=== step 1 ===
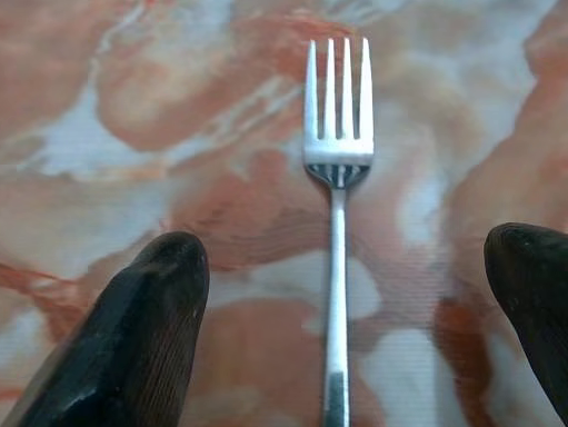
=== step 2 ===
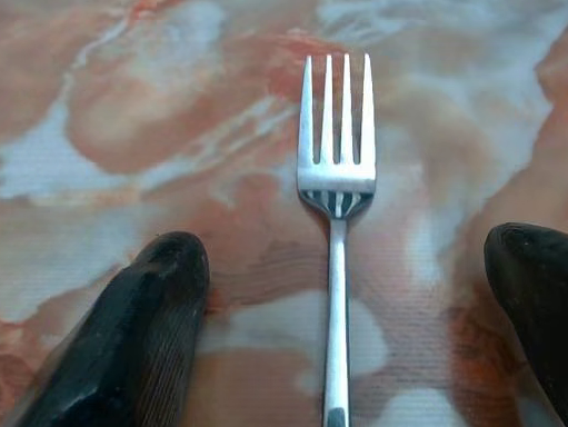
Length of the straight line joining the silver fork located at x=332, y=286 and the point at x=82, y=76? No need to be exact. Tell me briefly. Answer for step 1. Around 125 mm, point to point.
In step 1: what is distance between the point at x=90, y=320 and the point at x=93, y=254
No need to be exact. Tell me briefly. Roughly 67 mm in a straight line.
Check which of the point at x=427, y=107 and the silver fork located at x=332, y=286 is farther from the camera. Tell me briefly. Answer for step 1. The point at x=427, y=107, by depth.
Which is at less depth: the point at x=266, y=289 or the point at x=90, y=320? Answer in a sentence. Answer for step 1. The point at x=90, y=320 is nearer the lens.
